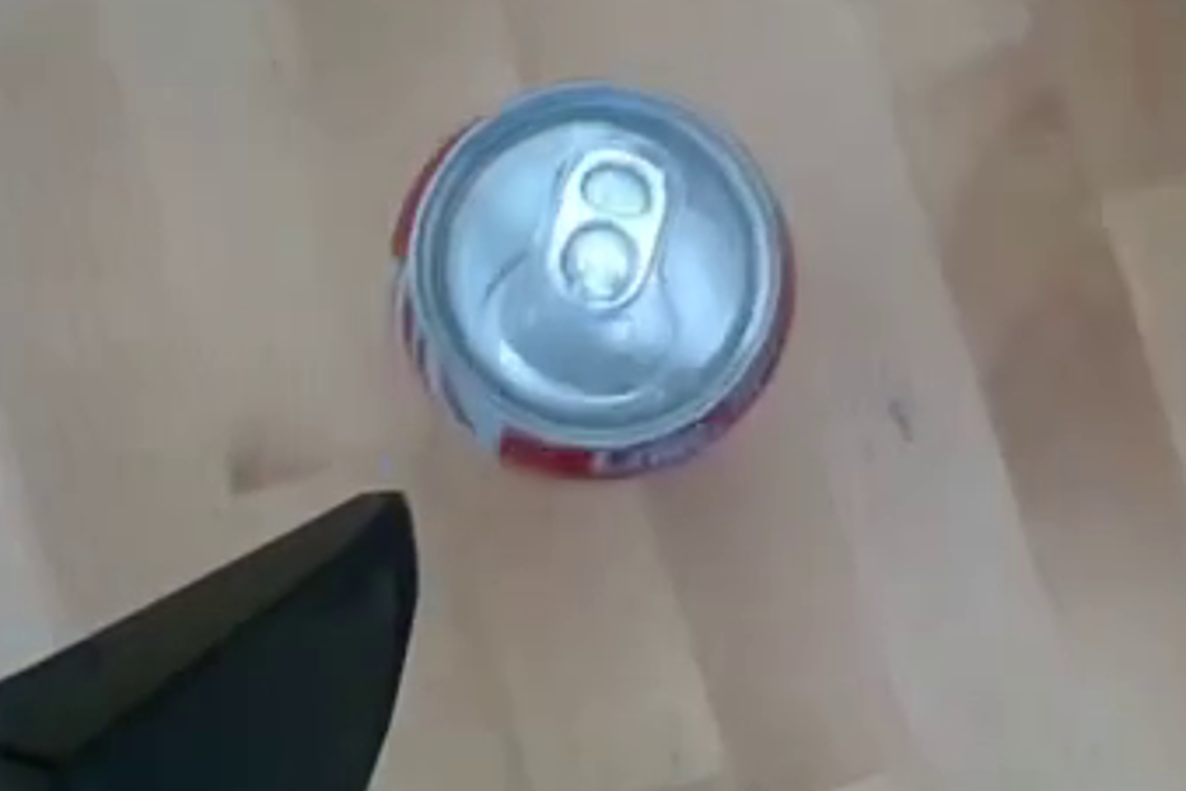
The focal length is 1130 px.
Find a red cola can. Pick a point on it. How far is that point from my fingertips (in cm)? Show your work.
Where the fingertips would meet: at (829, 540), depth ≈ 10.9 cm
Red cola can: at (596, 260), depth ≈ 15.9 cm
Ahead = object depth - fingertip depth = 15.9 - 10.9 = 5.0 cm
Right of the fingertips ≈ -2.8 cm
Down from the fingertips ≈ -3.1 cm
Distance = √(ahead² + right² + down²) = √(5.0² + (-2.8)² + (-3.1)²) = 6.5 cm
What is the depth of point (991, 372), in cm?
29.6
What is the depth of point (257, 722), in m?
0.074
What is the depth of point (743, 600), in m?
0.283
